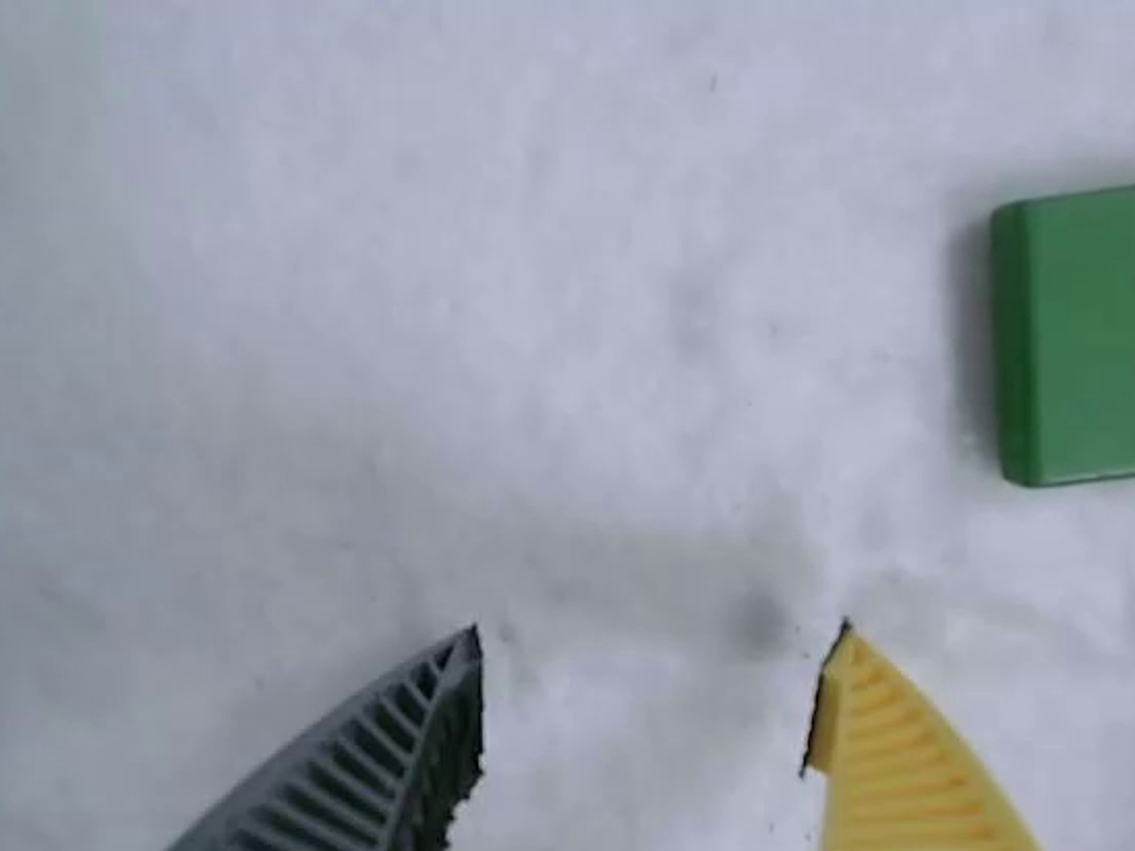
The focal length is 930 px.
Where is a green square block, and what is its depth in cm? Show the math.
Location: (1096, 270)
Opposite edges: (1095, 193), (1095, 477)
Size in pixels = 477 - 193 = 284 px
Actual size ≈ 3.4 cm
Depth = focal length * actual size / size in pixels = 930 * 3.4 / 284 = 11.1 cm
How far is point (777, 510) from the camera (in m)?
0.13
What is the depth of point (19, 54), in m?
0.12
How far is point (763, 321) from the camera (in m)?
0.12
